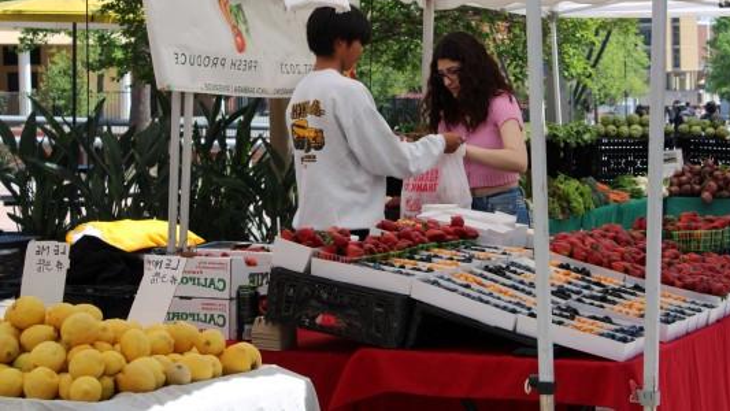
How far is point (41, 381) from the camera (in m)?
3.295
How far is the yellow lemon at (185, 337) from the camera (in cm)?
370.7
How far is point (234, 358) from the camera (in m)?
3.643
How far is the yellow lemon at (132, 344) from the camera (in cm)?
350.4
